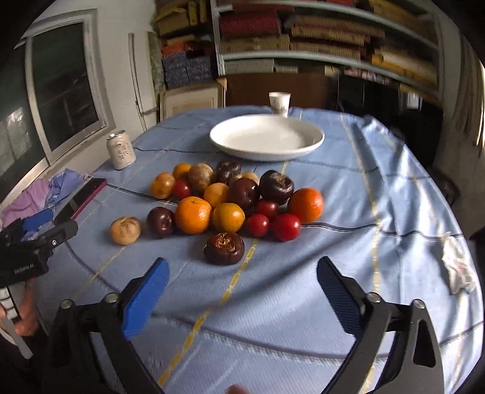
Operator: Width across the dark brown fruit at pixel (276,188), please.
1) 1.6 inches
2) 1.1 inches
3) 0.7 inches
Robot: 1
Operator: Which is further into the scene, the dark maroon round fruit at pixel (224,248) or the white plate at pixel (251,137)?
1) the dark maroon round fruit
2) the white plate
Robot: 2
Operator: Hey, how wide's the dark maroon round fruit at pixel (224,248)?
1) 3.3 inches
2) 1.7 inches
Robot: 2
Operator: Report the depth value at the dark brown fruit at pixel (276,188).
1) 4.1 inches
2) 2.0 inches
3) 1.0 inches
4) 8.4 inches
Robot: 4
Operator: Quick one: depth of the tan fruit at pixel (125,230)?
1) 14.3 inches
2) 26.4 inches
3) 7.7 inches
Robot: 3
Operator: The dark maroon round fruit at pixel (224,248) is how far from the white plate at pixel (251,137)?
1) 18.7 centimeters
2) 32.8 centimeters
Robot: 2
